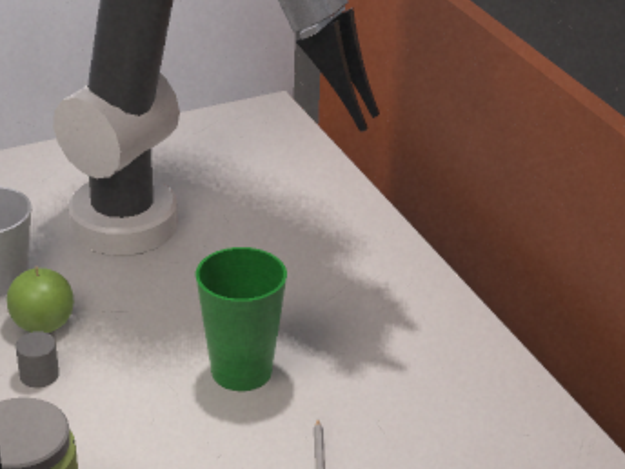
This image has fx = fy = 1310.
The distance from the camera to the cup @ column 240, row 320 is 1.14 meters.
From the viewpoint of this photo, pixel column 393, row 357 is 1.25 meters away.
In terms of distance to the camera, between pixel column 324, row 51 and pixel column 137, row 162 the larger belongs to pixel column 137, row 162.
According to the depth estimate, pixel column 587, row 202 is 1.22 meters from the camera.
